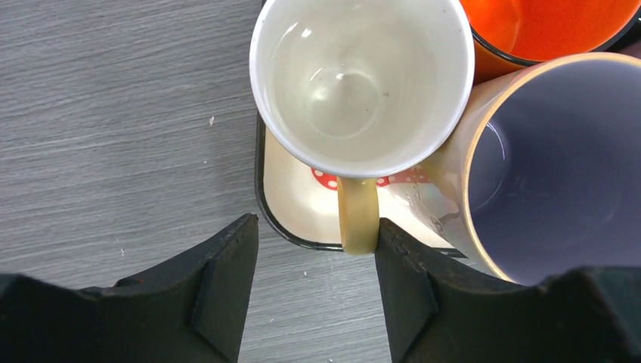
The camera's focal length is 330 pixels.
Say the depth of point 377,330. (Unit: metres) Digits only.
0.239

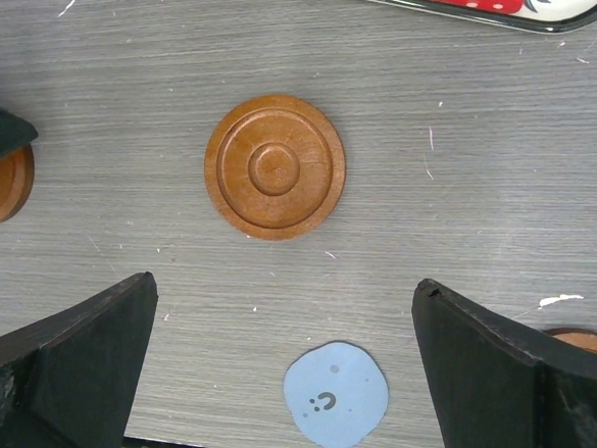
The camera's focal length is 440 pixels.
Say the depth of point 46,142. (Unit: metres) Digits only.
0.376

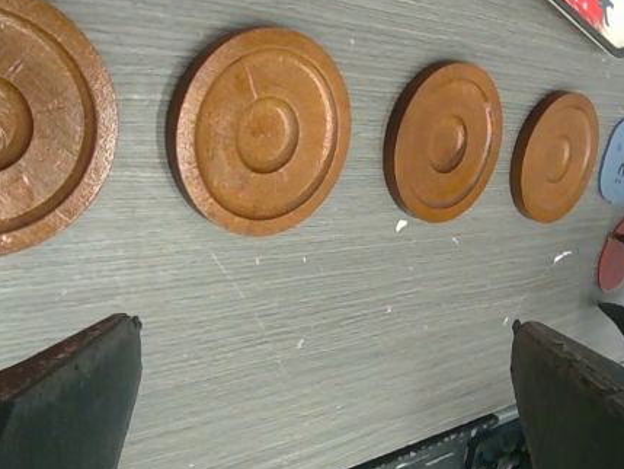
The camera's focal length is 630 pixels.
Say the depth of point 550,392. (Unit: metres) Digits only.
0.117

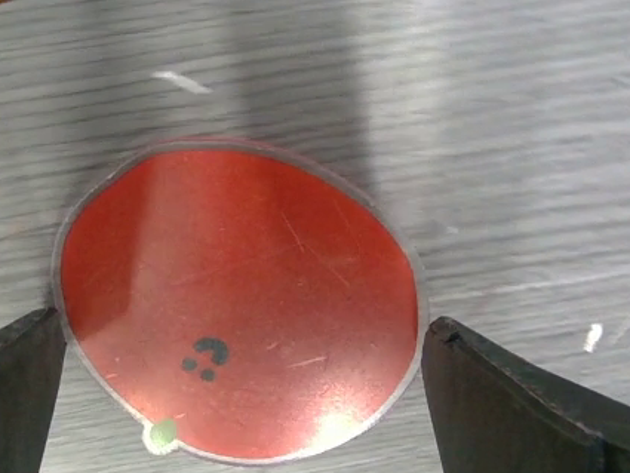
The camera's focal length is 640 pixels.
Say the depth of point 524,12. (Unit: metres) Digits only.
0.137

